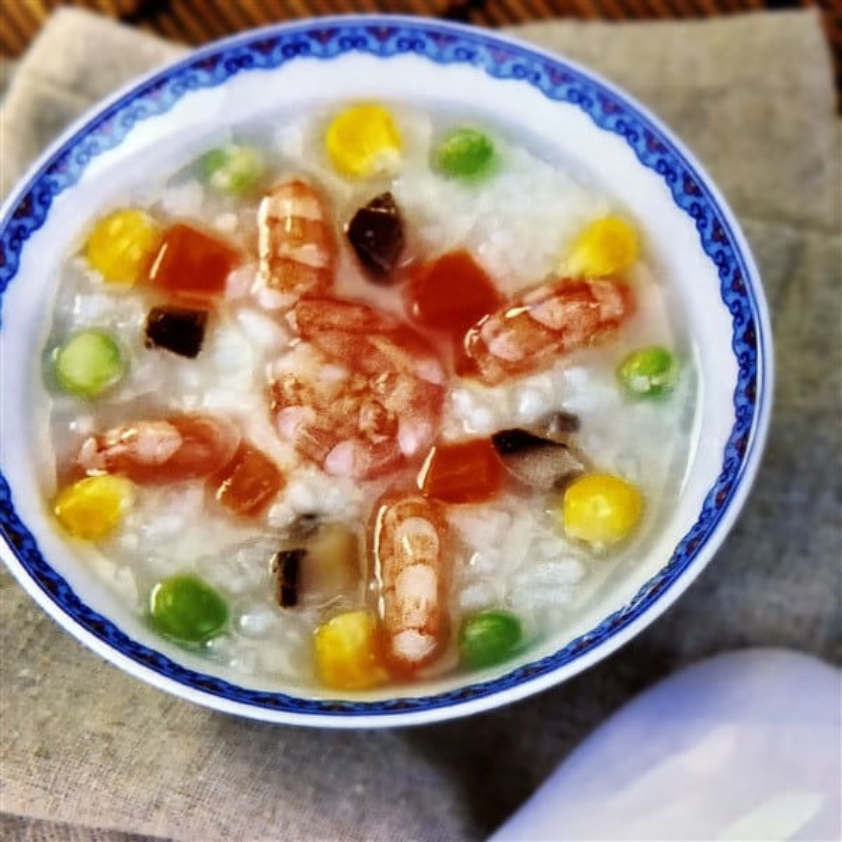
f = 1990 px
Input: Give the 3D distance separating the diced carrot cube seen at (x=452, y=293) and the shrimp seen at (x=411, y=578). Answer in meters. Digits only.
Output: 0.038
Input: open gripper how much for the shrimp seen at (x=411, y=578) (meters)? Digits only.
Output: 0.009
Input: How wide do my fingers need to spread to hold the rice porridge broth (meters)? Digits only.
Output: 0.082
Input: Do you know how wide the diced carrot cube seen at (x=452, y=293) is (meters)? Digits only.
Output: 0.011
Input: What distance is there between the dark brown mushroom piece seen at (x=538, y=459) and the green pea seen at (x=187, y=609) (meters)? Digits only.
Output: 0.047
